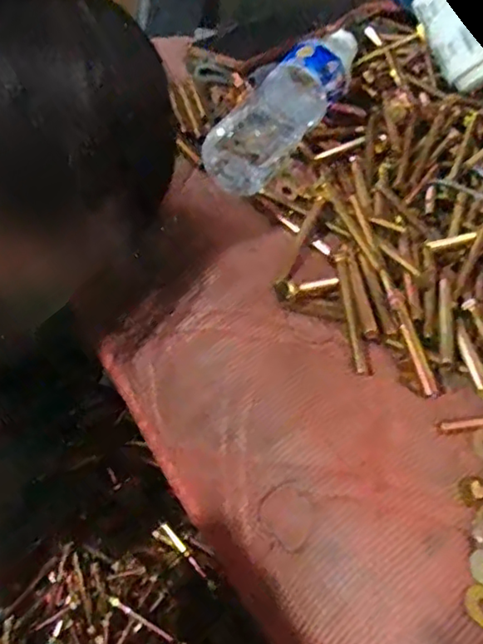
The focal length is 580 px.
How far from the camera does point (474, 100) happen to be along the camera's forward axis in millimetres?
591

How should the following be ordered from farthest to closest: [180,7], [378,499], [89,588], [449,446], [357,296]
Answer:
[180,7] → [89,588] → [357,296] → [449,446] → [378,499]

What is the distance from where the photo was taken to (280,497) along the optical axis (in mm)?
360

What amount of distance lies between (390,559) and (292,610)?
6.7 centimetres

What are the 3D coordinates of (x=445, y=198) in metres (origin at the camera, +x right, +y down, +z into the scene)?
(0.190, -0.115, 0.552)

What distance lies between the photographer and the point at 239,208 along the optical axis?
51.0 cm

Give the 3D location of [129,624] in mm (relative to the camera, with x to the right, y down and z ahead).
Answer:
(-132, 355, 669)

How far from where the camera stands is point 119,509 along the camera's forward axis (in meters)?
0.808

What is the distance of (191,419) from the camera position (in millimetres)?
420

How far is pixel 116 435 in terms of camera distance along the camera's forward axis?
820 millimetres

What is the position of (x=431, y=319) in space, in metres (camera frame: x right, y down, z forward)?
(0.144, -0.001, 0.446)

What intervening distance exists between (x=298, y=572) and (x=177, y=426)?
14.3 cm

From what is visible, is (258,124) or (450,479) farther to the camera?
(258,124)

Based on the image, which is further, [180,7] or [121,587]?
[180,7]

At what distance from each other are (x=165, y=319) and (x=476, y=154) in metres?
0.352

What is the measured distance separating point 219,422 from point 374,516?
4.71 inches

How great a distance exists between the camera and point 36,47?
0.315 meters

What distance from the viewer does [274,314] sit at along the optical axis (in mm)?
427

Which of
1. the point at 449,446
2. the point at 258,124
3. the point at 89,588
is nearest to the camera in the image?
the point at 449,446

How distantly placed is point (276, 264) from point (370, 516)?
203mm

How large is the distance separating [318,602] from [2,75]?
1.113 feet

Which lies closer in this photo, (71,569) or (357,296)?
(357,296)

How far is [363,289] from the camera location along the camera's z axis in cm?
44.5
